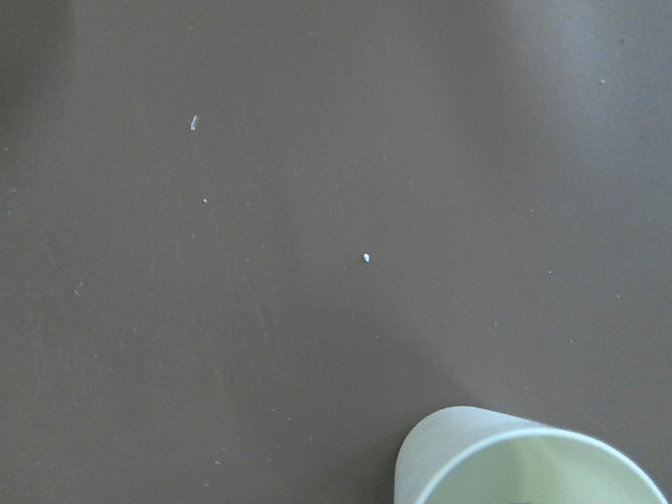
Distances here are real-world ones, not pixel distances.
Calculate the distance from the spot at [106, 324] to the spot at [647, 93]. 270 mm.
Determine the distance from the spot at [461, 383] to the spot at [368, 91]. 139 mm.
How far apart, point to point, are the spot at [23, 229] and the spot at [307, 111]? 139 mm.
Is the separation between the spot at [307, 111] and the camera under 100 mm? No.
